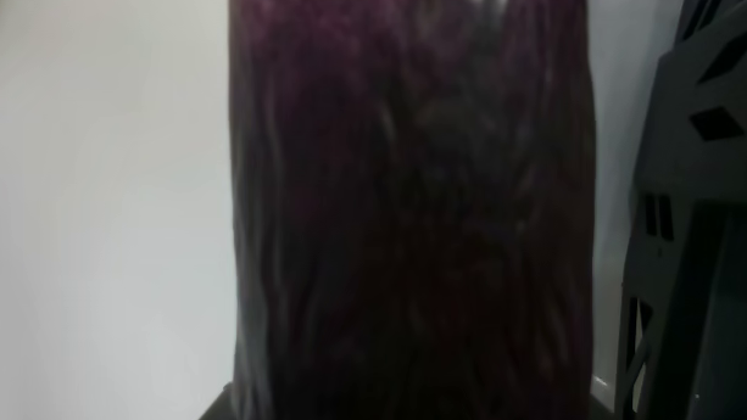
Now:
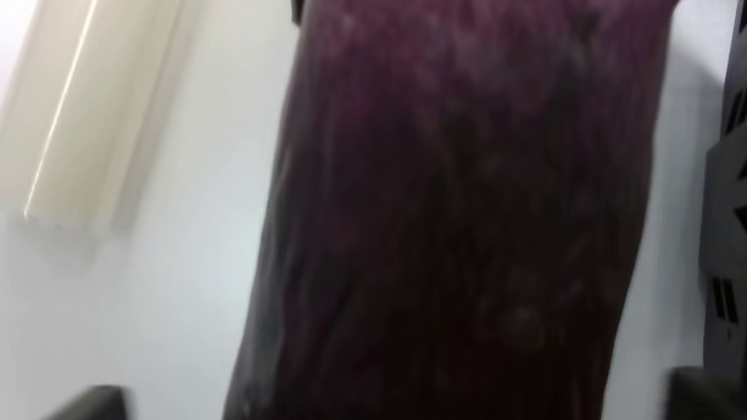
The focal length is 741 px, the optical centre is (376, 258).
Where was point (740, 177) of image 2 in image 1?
[702, 80]
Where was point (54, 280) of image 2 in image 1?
out of view
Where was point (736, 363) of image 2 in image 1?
[666, 281]
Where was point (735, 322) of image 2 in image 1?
[669, 238]
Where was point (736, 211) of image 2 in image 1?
[692, 117]
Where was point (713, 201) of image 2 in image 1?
[660, 111]
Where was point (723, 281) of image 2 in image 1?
[658, 197]
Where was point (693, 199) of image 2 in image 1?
[637, 109]
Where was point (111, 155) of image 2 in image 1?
out of view
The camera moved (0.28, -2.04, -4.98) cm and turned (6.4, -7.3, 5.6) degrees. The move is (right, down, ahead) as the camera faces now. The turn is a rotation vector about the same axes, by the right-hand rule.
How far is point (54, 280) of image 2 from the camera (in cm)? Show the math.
Same point in image 1: out of view, so can't triangulate
Depth ≈ 30.9 cm
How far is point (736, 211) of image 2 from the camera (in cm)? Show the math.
Same point in image 1: (692, 117)
Lens distortion: small
With the camera's turn undone = (692, 117) rotated by (-6.4, 7.3, -5.6) degrees = (791, 159)
Disparity in x = 791 − 736 = 55 px
Pixels from centre = 791 − 376 = 415 px
Depth = (focal length × move right − pixels from centre × move ahead) / disparity = (741 × 0.28 − 415 × (-4.98)) / 55 = (207.48 − (-2066.7)) / 55 = 2274.18 / 55 = 41.3 cm
